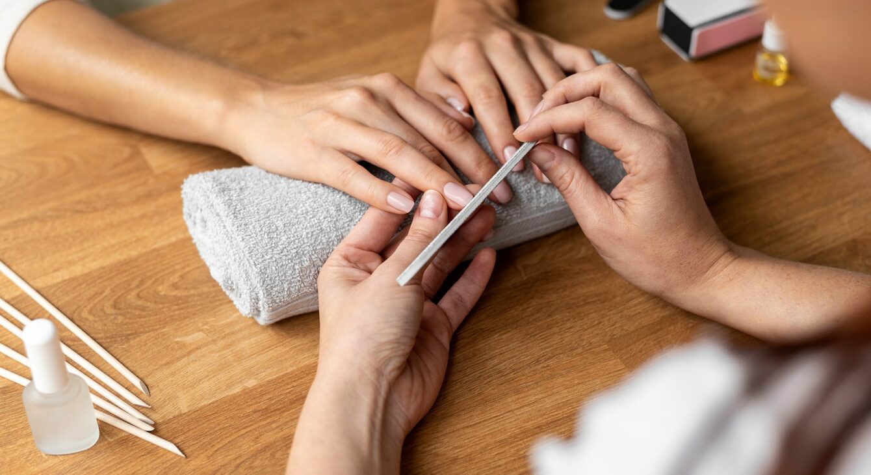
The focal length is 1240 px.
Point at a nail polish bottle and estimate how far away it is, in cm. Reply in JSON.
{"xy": [56, 395], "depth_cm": 66.3}
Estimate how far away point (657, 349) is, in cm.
74.2
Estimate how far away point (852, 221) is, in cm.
81.1
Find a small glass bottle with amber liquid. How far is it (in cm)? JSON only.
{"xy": [771, 56], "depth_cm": 90.8}
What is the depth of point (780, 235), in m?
0.803
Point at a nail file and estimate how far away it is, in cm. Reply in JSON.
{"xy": [463, 215], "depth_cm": 72.6}
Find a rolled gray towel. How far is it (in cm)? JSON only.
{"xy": [317, 217], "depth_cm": 75.5}
